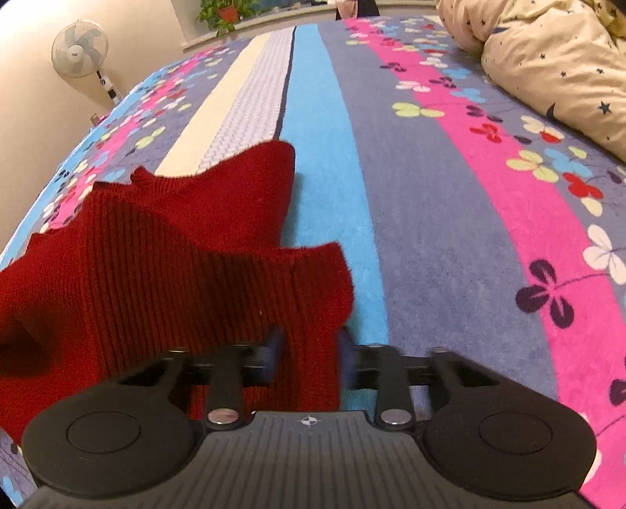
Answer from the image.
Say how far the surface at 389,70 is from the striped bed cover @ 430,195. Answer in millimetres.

About 422 millimetres.

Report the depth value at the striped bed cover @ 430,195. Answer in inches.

About 10.3 inches.

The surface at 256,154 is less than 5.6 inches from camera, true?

No.

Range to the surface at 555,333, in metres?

About 0.158 metres.

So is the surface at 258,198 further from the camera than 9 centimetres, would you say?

Yes.

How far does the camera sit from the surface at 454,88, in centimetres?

About 43.1 centimetres.

